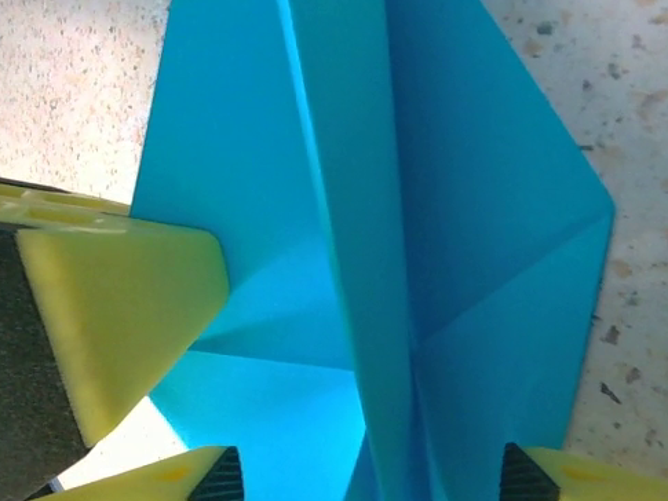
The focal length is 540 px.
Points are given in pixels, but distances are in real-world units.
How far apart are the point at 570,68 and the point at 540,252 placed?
1.23 inches

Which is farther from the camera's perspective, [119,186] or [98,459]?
[98,459]

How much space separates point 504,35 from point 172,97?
0.210 feet

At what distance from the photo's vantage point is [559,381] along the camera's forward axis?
9.3cm

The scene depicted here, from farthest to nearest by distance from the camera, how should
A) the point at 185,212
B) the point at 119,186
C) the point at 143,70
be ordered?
the point at 119,186, the point at 143,70, the point at 185,212

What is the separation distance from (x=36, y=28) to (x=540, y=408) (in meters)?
0.306

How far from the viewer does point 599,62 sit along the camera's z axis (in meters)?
0.085

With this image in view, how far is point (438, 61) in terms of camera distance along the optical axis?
0.099 m

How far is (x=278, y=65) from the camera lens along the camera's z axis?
0.327 feet

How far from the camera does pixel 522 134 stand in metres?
0.093

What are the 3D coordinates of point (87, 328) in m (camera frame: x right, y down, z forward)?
(-0.036, 0.011, 0.080)

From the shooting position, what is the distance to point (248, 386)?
122mm

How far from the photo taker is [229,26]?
0.102 meters

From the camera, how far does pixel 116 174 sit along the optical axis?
23.3 cm

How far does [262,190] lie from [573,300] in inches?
2.39

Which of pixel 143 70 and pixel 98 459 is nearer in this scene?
pixel 143 70

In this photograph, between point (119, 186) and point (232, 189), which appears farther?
point (119, 186)

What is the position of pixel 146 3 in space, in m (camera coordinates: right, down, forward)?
(-0.066, -0.087, 0.196)

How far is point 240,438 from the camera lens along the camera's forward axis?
0.421 ft

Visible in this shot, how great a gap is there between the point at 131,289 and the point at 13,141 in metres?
0.316

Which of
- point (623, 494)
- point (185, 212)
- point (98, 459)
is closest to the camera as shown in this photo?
point (623, 494)

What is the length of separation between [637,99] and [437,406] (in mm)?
65

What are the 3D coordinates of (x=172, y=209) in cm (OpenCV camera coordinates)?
(-3.3, -0.8, 11.3)
